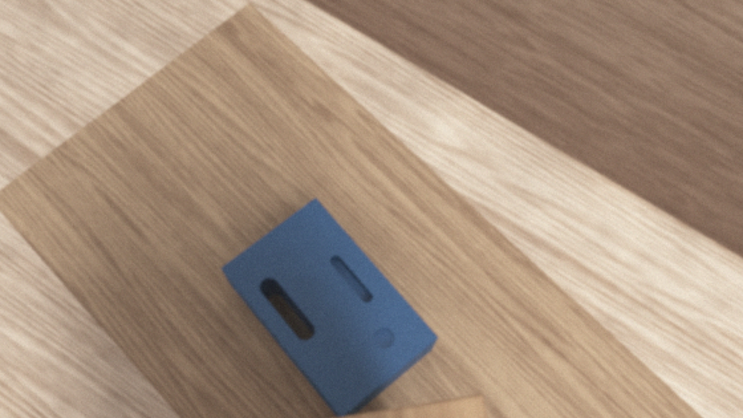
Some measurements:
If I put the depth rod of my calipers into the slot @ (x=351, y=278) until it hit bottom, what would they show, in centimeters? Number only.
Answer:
0.9
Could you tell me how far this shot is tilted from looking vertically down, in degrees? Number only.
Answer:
23
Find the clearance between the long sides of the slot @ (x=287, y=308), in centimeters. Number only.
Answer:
1.1
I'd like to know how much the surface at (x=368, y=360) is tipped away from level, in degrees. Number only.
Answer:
0
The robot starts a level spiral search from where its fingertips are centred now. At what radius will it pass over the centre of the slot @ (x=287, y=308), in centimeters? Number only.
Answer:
11.3
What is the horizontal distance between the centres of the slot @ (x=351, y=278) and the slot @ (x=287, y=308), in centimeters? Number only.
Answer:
3.9
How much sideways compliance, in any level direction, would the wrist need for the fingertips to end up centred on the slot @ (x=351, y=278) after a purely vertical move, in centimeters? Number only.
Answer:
12.6
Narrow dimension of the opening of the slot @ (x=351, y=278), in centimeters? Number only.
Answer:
0.6
